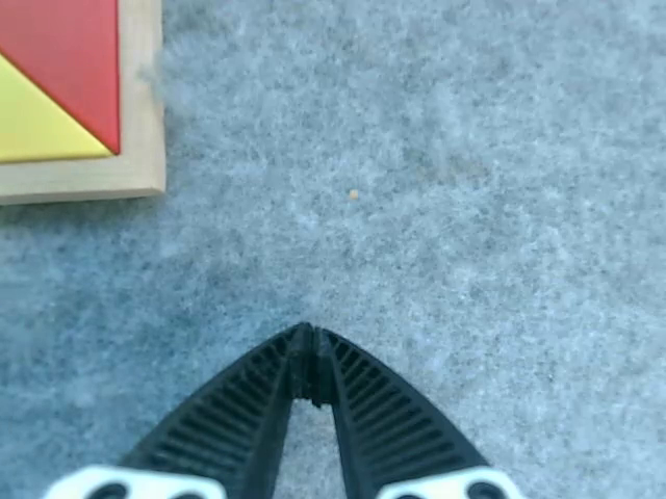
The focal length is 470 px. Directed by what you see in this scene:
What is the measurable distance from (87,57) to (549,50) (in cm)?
13.6

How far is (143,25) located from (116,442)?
116mm

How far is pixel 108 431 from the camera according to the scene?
0.419 ft

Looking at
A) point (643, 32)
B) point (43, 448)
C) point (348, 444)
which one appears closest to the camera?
point (348, 444)

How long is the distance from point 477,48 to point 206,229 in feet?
0.325

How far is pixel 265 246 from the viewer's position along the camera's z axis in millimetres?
136

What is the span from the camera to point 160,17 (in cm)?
14.0

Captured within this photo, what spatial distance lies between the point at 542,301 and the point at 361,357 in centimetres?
6.2

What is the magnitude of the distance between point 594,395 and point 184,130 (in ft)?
0.467

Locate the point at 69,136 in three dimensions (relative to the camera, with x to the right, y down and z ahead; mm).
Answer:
(-74, -31, 127)

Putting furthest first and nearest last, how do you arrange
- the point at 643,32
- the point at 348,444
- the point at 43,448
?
1. the point at 643,32
2. the point at 43,448
3. the point at 348,444

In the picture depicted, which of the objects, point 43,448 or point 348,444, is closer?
point 348,444

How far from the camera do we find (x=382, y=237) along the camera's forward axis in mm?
138

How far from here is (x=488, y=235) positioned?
14.0cm

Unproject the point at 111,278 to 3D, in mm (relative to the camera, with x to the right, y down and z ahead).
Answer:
(-66, 8, 133)

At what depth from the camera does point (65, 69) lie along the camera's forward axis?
0.423 ft

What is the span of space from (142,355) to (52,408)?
2.7 cm

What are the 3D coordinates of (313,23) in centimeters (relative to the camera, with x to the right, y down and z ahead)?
(-1.0, -7.0, 14.4)

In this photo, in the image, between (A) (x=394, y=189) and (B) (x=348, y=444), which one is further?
(A) (x=394, y=189)

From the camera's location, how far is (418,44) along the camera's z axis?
0.145 metres

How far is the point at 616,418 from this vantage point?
0.136 metres

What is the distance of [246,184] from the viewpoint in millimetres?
138

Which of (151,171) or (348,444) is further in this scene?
(151,171)
